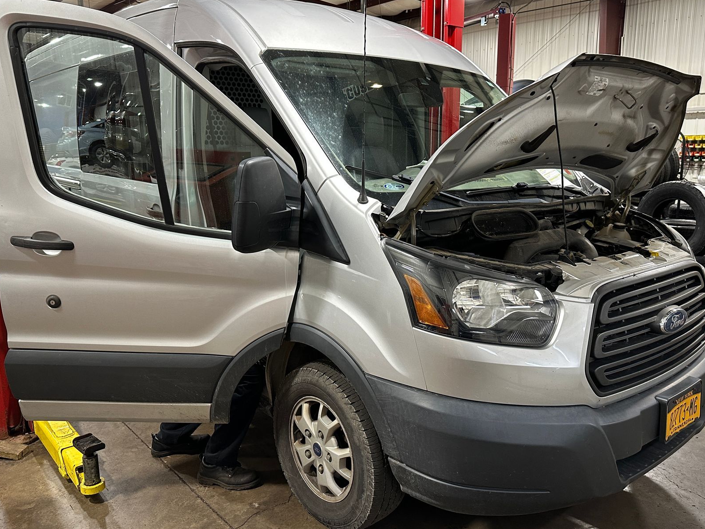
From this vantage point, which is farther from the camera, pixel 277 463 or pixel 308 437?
pixel 277 463

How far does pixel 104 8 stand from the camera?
14662mm

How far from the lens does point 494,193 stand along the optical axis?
2.35 meters

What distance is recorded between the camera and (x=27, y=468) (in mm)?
2740

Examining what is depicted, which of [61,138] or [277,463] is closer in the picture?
[61,138]

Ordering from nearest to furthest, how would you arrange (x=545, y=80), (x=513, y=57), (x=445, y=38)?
(x=545, y=80) → (x=445, y=38) → (x=513, y=57)

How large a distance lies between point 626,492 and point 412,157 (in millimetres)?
1698

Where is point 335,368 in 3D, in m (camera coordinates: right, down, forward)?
(-0.06, 0.36, 2.04)

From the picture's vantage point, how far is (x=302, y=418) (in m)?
2.16

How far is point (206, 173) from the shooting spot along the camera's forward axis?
2.09 metres

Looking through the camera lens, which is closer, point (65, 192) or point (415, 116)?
point (65, 192)

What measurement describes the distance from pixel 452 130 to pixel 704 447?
2.04 metres

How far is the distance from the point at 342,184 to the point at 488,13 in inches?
355

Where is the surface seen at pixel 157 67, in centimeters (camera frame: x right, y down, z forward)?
(-66, -67, 202)

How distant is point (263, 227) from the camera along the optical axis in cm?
182

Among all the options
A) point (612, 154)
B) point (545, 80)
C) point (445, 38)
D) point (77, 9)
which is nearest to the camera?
point (545, 80)

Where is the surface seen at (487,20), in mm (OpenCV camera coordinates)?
(2706, -4890, 11664)

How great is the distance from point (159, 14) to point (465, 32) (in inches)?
514

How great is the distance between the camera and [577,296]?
5.70 ft

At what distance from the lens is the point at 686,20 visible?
1039 cm

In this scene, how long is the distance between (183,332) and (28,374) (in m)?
0.57

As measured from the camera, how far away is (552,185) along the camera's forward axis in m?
2.58

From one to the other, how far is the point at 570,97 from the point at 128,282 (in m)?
1.62
